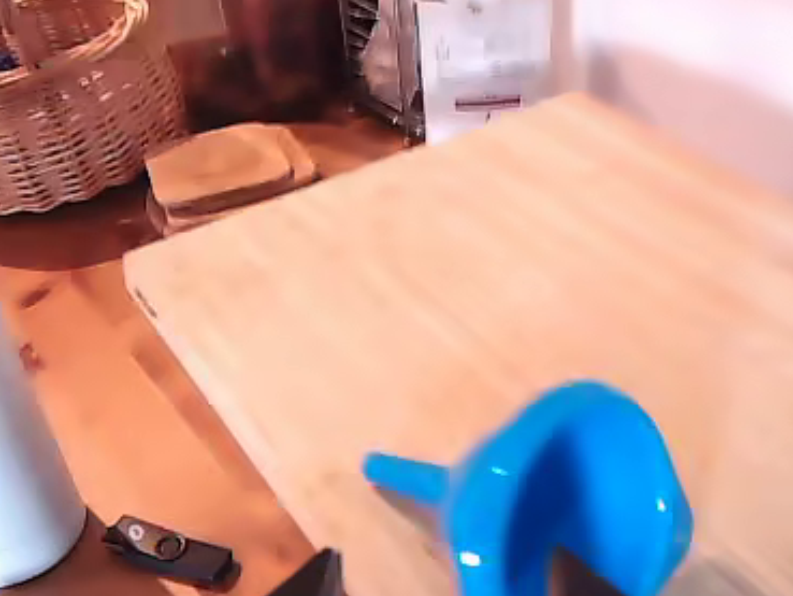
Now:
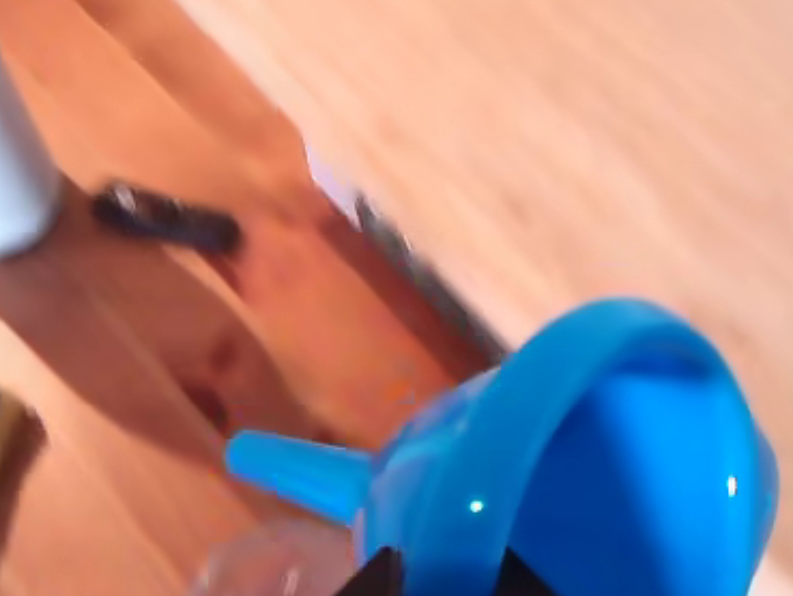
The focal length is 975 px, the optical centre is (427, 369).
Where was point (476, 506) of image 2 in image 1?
moved
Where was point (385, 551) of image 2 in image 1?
on the gripper
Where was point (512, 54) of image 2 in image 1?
[453, 409]
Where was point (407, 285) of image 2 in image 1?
out of view
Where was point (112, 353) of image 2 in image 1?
out of view
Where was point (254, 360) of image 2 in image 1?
out of view
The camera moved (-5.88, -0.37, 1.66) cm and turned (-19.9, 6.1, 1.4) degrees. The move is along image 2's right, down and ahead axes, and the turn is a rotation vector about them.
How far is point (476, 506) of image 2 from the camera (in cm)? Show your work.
Match in image 1: it moved, so can't triangulate
Estimated depth ~ 11.7 cm
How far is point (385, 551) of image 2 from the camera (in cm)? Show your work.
Match in image 1: it moves with the camera, so can't triangulate
Estimated depth ~ 12.7 cm
